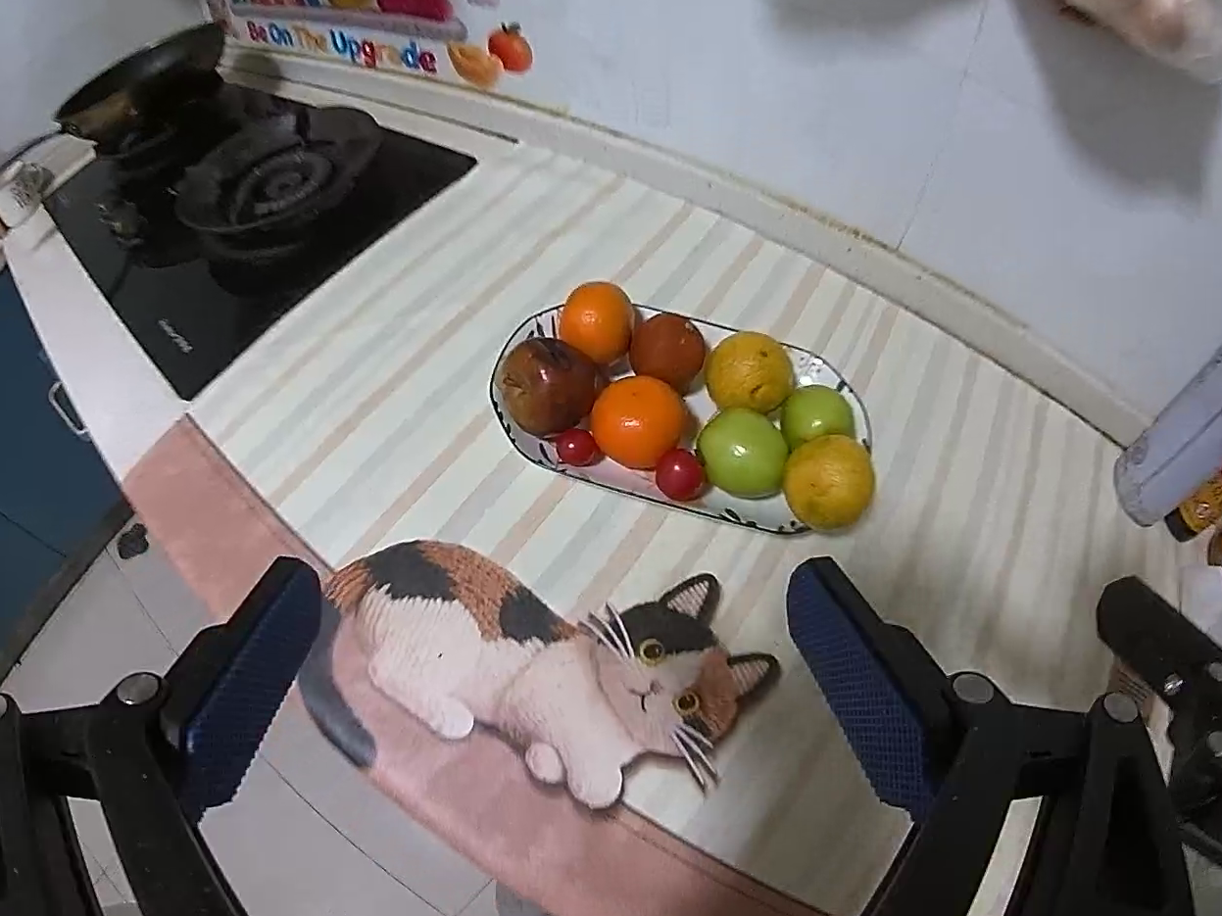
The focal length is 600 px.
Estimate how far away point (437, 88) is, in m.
0.687
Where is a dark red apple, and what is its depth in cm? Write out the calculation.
Position in the image: (548, 386)
Opposite edges: (501, 359), (588, 414)
Span in pixels = √((588 − 501)² + (414 − 359)²) = 103 px
Real span ≈ 6.8 cm
Distance from the camera = focal length × real span ÷ span in pixels = 600 × 6.8 ÷ 103 = 39.6 cm
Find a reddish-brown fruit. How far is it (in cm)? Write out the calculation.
Position in the image: (667, 352)
Opposite edges: (633, 335), (704, 364)
Span in pixels = √((704 − 633)² + (364 − 335)²) = 77 px
Real span ≈ 5.4 cm
Distance from the camera = focal length × real span ÷ span in pixels = 600 × 5.4 ÷ 77 = 42.1 cm
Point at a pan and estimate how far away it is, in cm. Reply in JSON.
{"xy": [141, 89], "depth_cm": 61.1}
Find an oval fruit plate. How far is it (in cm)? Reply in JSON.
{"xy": [818, 370], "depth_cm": 43.1}
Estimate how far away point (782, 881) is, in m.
0.249
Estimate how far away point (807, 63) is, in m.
0.408
